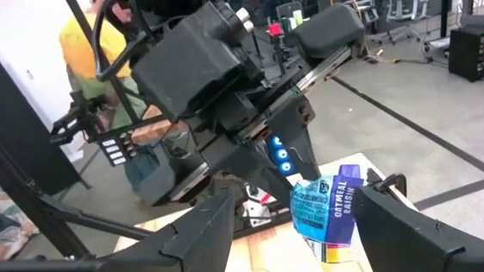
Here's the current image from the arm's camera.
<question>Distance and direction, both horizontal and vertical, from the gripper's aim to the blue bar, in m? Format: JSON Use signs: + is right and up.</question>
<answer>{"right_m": 0.012, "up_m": -0.008}</answer>
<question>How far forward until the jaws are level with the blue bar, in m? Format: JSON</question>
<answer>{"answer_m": 0.007}</answer>
